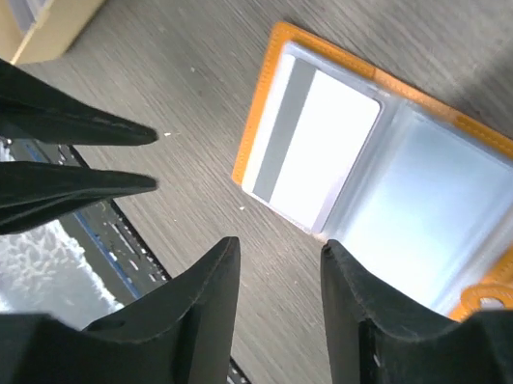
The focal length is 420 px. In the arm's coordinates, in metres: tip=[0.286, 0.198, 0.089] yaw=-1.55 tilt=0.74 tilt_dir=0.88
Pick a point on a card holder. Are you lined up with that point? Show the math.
Card holder: pixel (397, 179)
Spot straight below the gripper: (366, 182)
Gap right in the picture: about 0.016 m
Gap up in the picture: about 0.005 m
Picture right, in the arm's axes = (cos(yaw), sin(yaw)) = (cos(-1.55), sin(-1.55)) = (0.021, -1.000)
Picture up, in the arm's axes = (-sin(yaw), cos(yaw)) = (1.000, 0.021)
Move = gap right * picture right + gap up * picture up = 0.016 * (0.021, -1.000) + 0.005 * (1.000, 0.021) = (0.005, -0.016) m
Goal = tip + move = (0.286, 0.198) + (0.005, -0.016) = (0.291, 0.182) m
Distance to move = sqrt(0.005^2 + (-0.016)^2) = 0.017 m
Lined up (within 0.02 m)? 0.017 < 0.02, so yes
